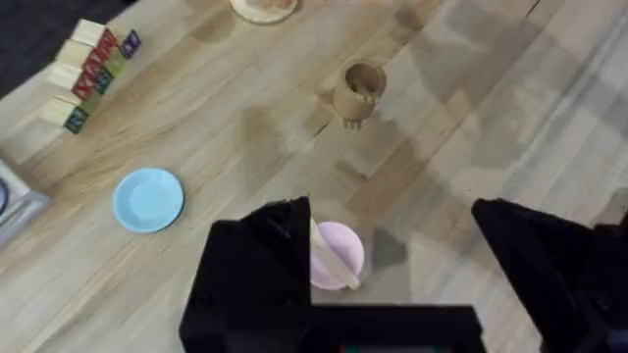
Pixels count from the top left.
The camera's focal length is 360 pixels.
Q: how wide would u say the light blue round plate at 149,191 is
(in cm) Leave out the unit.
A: 8.0
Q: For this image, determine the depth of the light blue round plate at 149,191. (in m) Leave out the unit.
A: 0.427
